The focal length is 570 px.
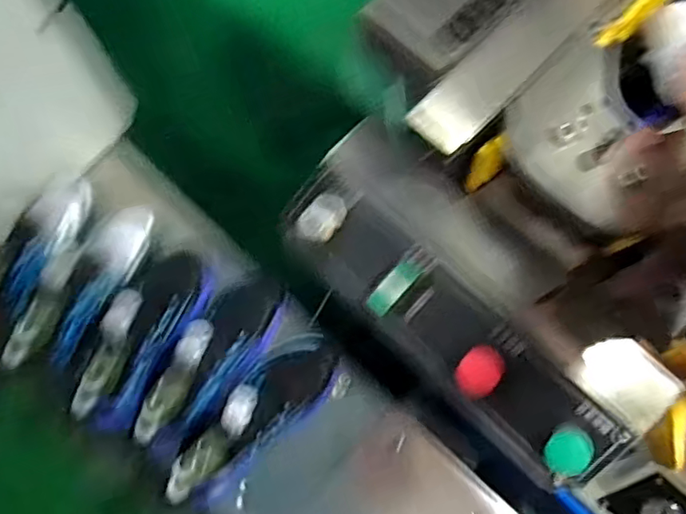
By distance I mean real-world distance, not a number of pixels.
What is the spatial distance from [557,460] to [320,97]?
1.137 m

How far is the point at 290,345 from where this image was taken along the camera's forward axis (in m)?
0.689

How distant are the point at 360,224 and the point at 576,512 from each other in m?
0.524

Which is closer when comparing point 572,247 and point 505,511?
point 572,247

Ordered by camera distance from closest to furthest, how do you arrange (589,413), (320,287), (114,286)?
(589,413) < (320,287) < (114,286)

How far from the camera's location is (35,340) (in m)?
0.650

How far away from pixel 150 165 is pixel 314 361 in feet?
1.220

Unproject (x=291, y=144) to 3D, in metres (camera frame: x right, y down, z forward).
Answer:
(-0.137, -0.301, 1.522)

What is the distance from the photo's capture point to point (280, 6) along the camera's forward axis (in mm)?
1382

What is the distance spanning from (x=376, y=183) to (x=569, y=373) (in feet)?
0.913

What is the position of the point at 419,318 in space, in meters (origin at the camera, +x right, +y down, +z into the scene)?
(0.081, 0.064, 0.597)

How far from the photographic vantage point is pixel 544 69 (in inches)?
20.59

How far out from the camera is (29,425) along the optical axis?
2.473 feet

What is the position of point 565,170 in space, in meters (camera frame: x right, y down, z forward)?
(0.197, -0.077, 0.504)

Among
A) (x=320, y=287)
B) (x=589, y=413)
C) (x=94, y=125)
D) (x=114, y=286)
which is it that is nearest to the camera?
(x=589, y=413)

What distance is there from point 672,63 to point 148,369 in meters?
0.621

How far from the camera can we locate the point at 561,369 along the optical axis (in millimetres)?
566

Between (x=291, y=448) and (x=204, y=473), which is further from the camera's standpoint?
(x=291, y=448)

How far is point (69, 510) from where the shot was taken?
77.7 centimetres

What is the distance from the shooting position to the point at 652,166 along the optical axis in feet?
1.660

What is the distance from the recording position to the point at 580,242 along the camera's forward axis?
0.588 meters

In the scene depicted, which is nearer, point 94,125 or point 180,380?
point 180,380

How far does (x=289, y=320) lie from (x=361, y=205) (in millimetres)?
187
